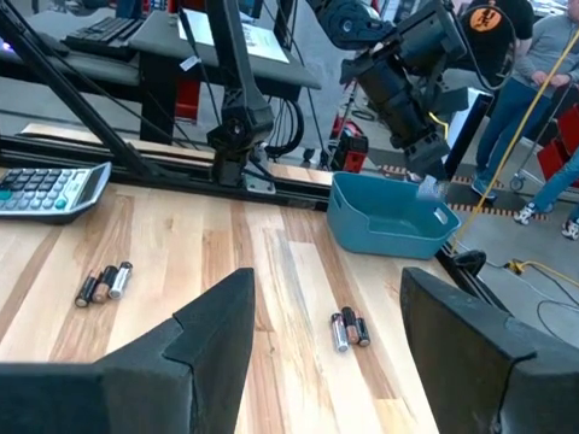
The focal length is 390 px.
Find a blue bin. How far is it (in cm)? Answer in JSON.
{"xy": [386, 222], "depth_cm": 73.7}
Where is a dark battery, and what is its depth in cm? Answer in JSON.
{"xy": [83, 299], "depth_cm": 40.1}
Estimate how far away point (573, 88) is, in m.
3.336
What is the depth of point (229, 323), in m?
0.081
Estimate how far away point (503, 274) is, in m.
2.433
